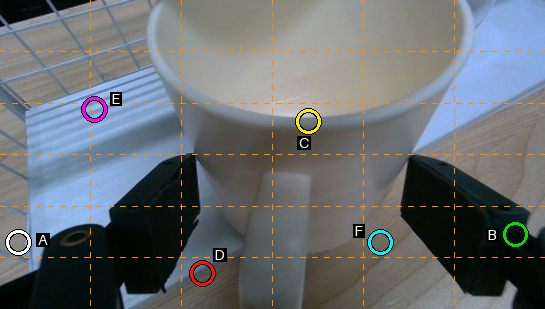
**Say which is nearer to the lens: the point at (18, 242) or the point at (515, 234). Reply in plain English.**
That's the point at (515, 234).

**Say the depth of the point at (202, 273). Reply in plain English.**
That's 12.9 cm.

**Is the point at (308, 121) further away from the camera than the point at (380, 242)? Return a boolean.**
False

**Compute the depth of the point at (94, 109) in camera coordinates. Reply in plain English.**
Roughly 18.3 cm.

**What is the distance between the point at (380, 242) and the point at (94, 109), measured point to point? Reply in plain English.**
The distance is about 19.4 cm.

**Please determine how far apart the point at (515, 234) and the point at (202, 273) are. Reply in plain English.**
Around 11.6 cm.

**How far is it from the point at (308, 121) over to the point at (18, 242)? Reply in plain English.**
Around 18.4 cm.

